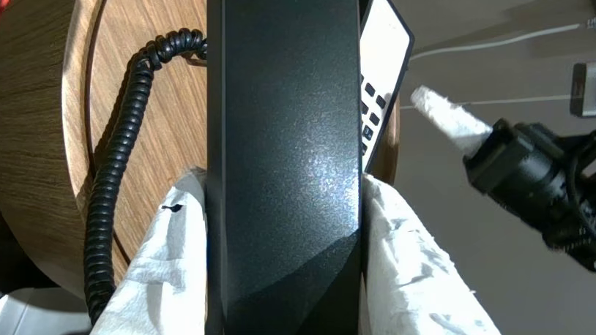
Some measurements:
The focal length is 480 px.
Question: in the picture how much farther away the point at (451, 68) is than the point at (18, 102)
(in inches)
Answer: 28.6 inches

Question: How far away from the viewer does the phone handset at (285, 87) sit, in inches?
Answer: 3.8 inches

Question: How far is the point at (20, 288) from me, looking through this camera, in inches?
Answer: 21.0 inches

Question: Quick one: depth of the point at (36, 162), in inches?
Answer: 10.8 inches

Question: Need the farther of the point at (290, 72) and the point at (121, 32) from the camera.
Answer: the point at (121, 32)

Question: Estimate the distance from the camera to the point at (246, 133). (in inches)
Answer: 3.7 inches

Question: I want to know how far the point at (18, 102) is from the point at (36, 162). (in inches)
Answer: 1.6 inches

